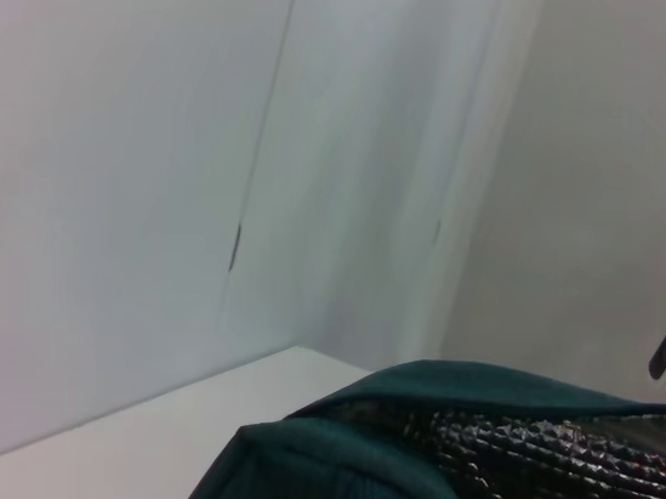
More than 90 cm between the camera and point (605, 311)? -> yes
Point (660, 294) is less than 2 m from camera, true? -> yes
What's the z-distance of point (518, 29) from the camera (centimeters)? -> 137.2 cm
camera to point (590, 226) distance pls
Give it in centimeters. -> 158.5 cm
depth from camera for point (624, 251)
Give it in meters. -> 1.559 m
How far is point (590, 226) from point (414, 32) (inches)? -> 33.4 in
